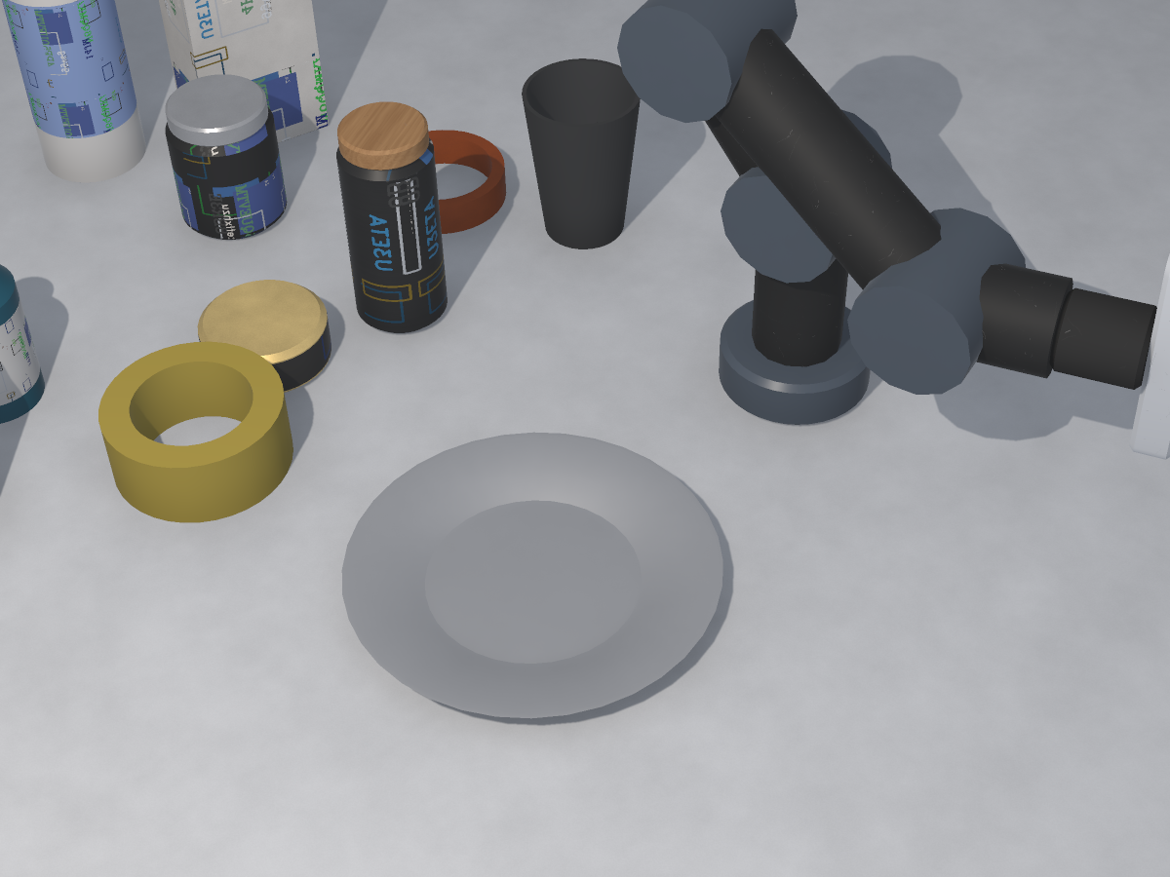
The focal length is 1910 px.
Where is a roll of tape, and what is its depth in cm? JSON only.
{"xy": [205, 468], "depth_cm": 114.4}
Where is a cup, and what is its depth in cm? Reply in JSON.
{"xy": [582, 152], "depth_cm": 128.7}
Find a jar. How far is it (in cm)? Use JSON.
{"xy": [392, 216], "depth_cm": 122.0}
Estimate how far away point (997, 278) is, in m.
1.06
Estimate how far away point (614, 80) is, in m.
1.33
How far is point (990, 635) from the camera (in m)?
1.10
